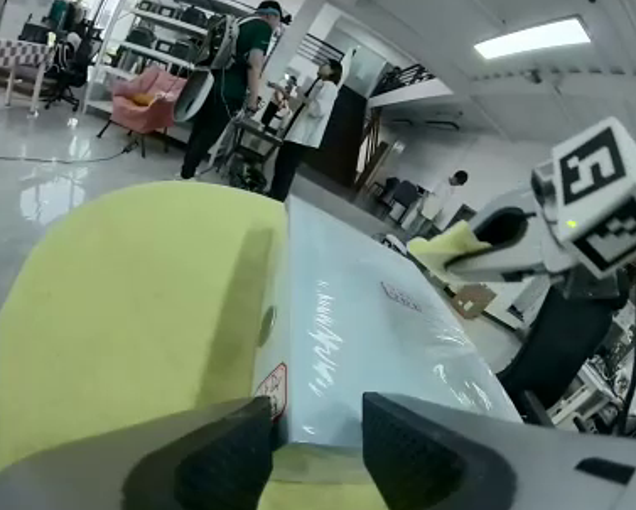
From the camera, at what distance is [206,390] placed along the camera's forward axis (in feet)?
0.43

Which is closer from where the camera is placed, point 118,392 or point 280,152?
point 118,392

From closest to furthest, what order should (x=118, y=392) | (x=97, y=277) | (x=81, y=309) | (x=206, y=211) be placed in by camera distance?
1. (x=118, y=392)
2. (x=81, y=309)
3. (x=97, y=277)
4. (x=206, y=211)

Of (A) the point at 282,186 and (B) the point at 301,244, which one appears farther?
(A) the point at 282,186

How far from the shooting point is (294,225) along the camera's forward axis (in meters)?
0.27

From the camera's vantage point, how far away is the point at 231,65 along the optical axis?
5.355ft

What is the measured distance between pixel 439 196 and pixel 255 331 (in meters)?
4.77

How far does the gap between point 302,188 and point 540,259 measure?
364.3cm

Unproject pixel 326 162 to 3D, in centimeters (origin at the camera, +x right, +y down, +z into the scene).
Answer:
(19.9, -217.3, 586.4)

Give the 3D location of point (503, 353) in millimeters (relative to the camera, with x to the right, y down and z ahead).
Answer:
(2559, 1318, 2897)

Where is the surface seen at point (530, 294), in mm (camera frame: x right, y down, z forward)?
(4232, 723, 4182)

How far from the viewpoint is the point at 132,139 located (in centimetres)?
238.2

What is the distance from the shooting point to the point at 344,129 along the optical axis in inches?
244.93

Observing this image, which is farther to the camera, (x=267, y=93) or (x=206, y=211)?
(x=267, y=93)

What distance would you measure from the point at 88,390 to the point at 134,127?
283.7 centimetres

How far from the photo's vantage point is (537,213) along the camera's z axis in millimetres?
188

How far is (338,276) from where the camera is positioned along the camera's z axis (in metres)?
0.22

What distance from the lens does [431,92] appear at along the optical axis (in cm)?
394.8

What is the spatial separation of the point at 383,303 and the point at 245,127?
292.6 cm

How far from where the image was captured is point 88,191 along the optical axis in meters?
1.32

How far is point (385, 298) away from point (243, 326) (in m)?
0.13

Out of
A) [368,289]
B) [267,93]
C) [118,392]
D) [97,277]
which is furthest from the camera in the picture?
[267,93]

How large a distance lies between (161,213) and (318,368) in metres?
0.25
